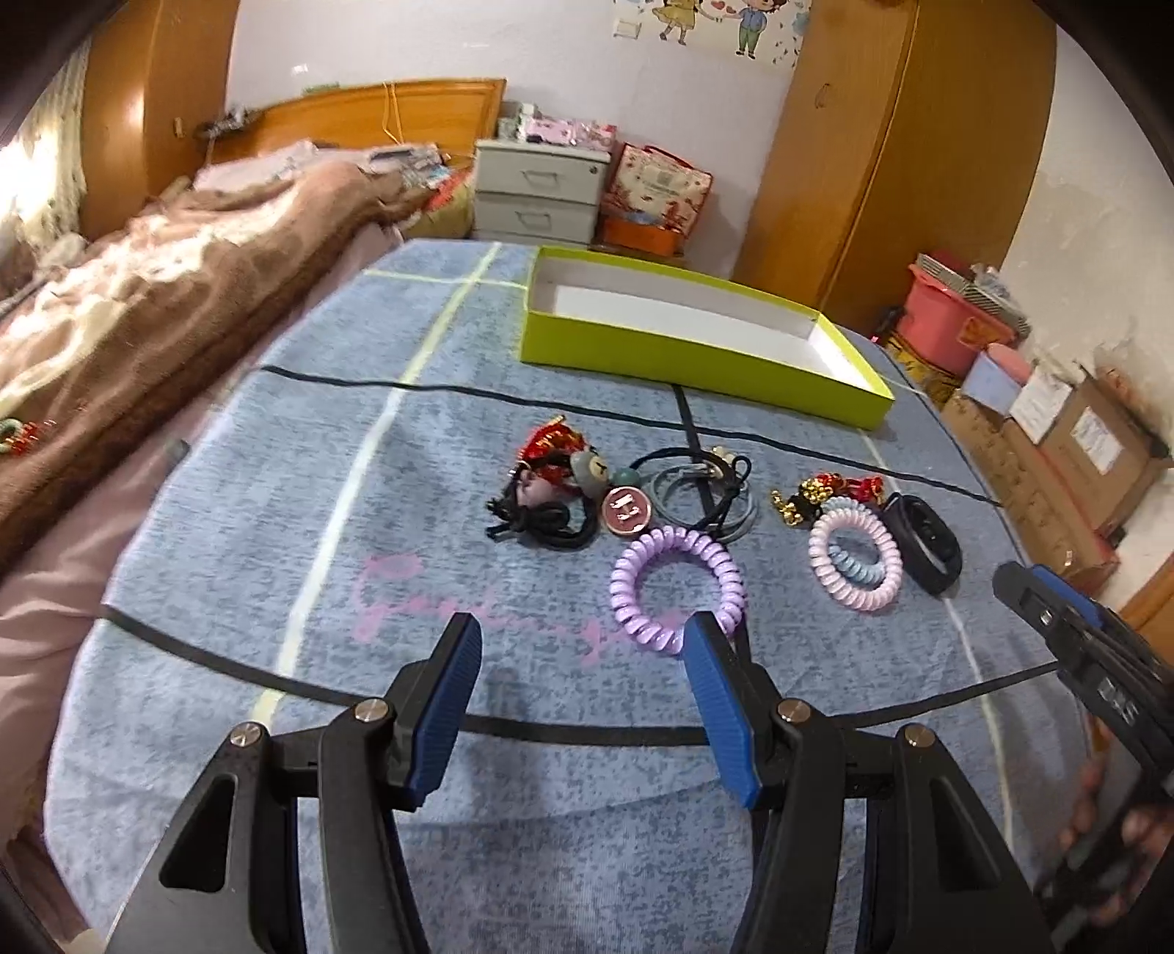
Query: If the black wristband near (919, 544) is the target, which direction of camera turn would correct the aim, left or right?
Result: right
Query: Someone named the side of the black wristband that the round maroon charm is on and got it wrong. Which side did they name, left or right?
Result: right
